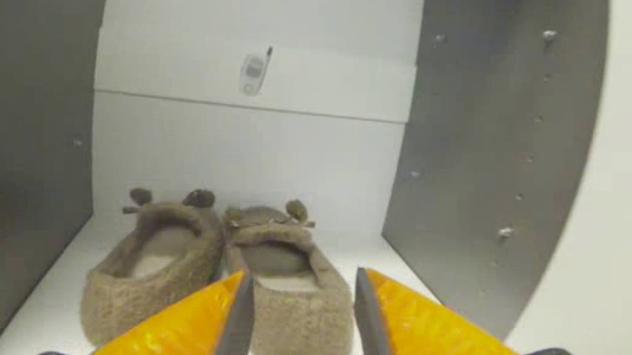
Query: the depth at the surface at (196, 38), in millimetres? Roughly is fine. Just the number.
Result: 366
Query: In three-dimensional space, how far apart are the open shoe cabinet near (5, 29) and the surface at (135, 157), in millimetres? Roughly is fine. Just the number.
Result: 233
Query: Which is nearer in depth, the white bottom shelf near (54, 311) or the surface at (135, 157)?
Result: white bottom shelf near (54, 311)
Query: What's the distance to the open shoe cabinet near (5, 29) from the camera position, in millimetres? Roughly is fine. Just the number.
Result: 174
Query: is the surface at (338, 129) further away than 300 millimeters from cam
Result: Yes
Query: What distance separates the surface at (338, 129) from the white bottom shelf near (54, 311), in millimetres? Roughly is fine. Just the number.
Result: 340
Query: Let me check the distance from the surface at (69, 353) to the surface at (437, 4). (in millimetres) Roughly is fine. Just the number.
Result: 473
